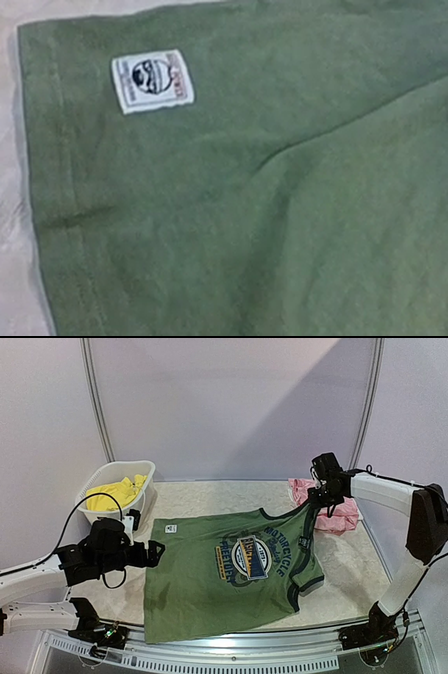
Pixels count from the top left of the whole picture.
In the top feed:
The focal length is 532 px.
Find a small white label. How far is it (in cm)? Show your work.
Position in the image: (153, 82)
Opposite edges: (116, 87), (188, 74)
Apparent size = sqrt((188 - 116)^2 + (87 - 74)^2) = 73 px
Actual size: about 4.2 cm
Depth = focal length * actual size / apparent size = 532 * 4.2 / 73 = 30.6 cm
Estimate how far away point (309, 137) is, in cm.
29.2
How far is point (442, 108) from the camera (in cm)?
32.7
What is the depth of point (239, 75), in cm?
30.3
